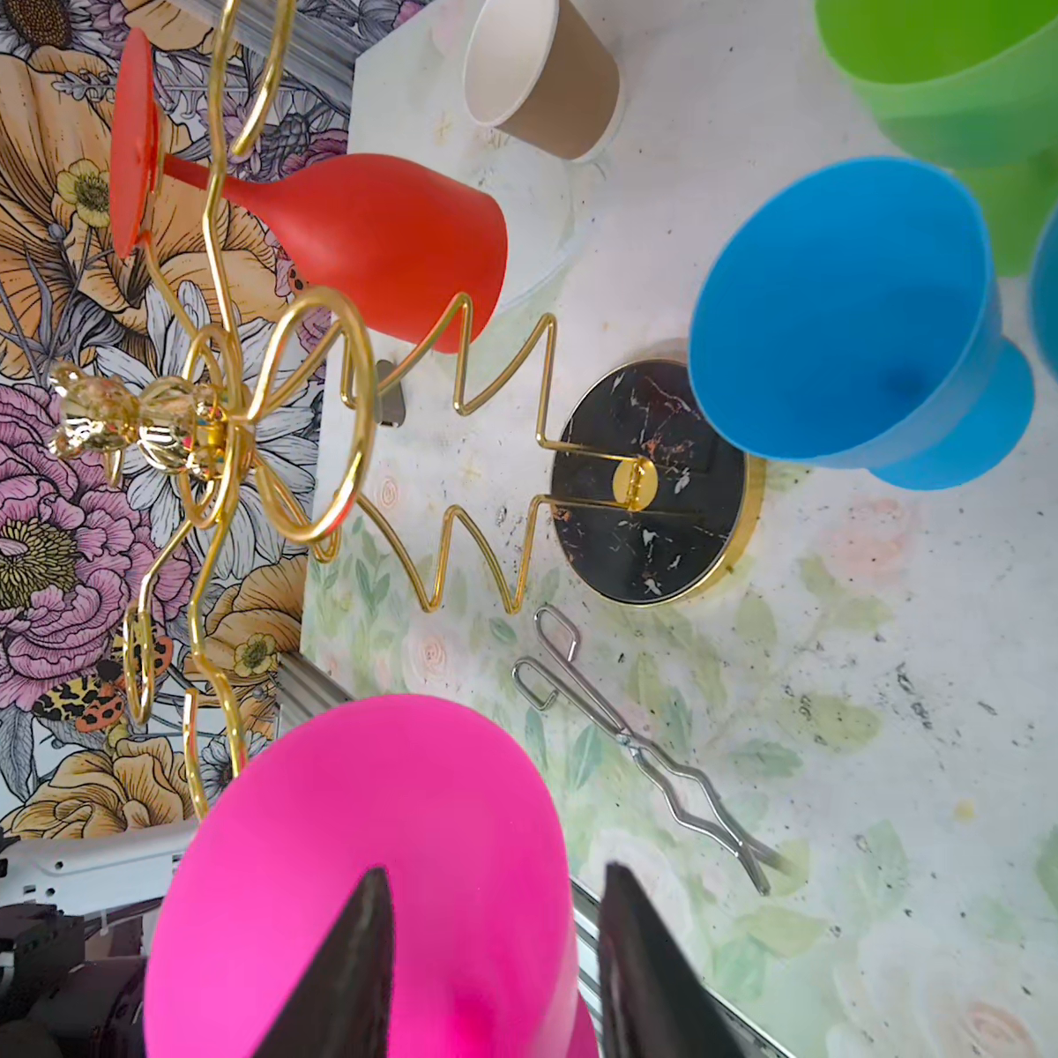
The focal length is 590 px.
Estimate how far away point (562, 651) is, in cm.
47.1
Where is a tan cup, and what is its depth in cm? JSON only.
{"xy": [542, 82], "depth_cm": 37.3}
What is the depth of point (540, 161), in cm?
49.0
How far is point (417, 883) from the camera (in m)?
0.11
